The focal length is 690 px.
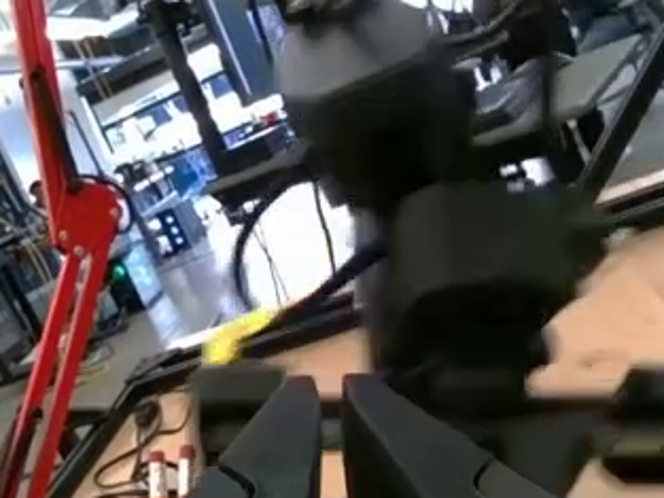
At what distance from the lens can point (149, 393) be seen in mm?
782

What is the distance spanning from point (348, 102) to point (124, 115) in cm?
497.6

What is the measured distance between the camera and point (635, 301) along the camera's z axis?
1.868 ft

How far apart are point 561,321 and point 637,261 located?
4.21 inches

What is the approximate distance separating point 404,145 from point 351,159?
19 mm

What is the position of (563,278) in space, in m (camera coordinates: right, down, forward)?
(0.063, 0.008, 0.196)

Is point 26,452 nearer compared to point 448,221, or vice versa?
point 448,221

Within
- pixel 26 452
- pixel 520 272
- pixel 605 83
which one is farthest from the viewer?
pixel 605 83

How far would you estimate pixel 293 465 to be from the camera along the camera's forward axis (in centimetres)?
7.3

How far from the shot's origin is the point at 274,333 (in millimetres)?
768

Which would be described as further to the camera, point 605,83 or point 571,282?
point 605,83

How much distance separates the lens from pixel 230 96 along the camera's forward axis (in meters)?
1.409

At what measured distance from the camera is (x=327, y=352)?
70.6 centimetres

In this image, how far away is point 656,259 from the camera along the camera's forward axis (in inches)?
24.67

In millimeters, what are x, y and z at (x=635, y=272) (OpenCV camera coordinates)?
(259, 21, 620)

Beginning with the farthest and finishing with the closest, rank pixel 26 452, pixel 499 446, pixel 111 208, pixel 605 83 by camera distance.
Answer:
pixel 605 83 > pixel 111 208 > pixel 26 452 > pixel 499 446

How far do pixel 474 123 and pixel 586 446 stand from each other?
11.2 centimetres

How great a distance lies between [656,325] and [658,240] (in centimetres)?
17.1

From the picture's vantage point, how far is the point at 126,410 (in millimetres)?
750

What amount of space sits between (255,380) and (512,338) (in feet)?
0.270

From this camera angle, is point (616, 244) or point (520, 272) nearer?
point (520, 272)

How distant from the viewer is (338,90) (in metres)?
0.232

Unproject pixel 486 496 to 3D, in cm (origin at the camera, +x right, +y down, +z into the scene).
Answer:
(1.5, 2.4, 6.6)
